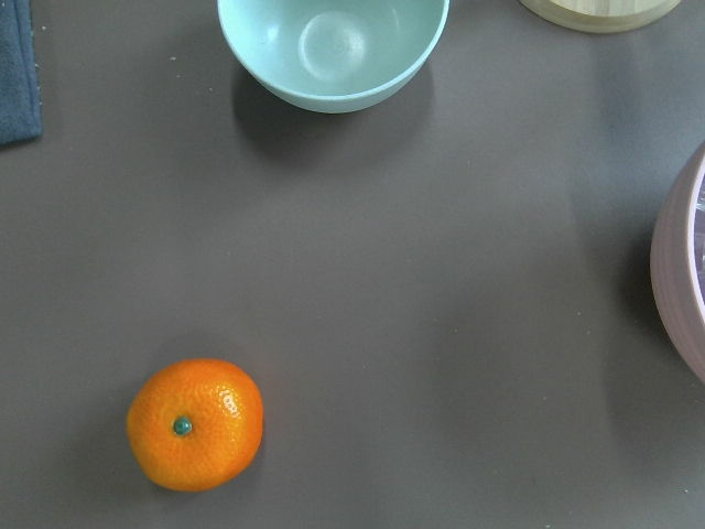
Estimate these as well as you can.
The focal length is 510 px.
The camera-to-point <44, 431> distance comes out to 31.7 cm.
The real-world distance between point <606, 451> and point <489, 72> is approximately 25.5 cm.
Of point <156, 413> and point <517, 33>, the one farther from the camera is point <517, 33>.
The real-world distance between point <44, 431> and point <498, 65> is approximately 38.0 cm.
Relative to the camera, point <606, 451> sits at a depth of 30.7 cm.
